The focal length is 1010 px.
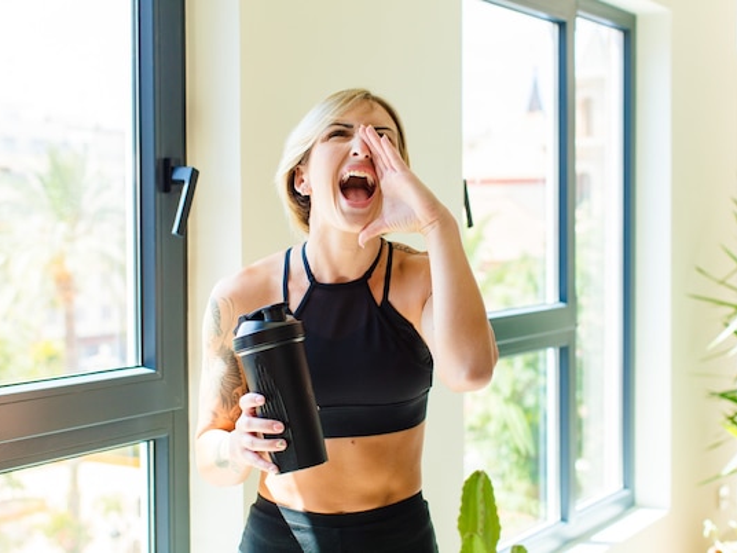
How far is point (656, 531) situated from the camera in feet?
12.3

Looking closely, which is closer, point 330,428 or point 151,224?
point 330,428

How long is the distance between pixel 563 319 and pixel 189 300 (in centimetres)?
169

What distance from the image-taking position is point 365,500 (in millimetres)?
1604

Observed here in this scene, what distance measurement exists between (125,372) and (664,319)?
2.47m

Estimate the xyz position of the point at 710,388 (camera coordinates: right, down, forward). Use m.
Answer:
(1.41, 0.46, 4.16)

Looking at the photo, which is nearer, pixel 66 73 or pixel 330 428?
pixel 330 428

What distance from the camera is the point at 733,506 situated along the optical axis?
4456mm

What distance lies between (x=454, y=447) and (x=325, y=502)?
1.07 metres

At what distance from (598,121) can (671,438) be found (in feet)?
4.07

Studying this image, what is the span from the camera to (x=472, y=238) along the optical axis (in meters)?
3.08

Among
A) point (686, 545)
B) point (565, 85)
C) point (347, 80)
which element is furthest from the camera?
point (686, 545)

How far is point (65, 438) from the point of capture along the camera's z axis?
5.98 feet

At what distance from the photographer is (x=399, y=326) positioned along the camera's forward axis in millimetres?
1604

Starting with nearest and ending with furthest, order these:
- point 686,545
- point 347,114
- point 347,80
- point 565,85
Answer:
1. point 347,114
2. point 347,80
3. point 565,85
4. point 686,545

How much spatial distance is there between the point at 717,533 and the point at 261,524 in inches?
123

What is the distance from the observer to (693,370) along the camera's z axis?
13.2 feet

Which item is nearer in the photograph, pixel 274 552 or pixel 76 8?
pixel 274 552

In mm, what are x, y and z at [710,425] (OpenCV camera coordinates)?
(1426, 623, 4199)

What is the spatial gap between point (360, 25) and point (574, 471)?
1.86 metres

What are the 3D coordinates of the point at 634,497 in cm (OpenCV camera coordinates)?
(104, 86, 393)

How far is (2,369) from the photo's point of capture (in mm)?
1798

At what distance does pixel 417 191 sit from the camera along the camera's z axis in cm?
150
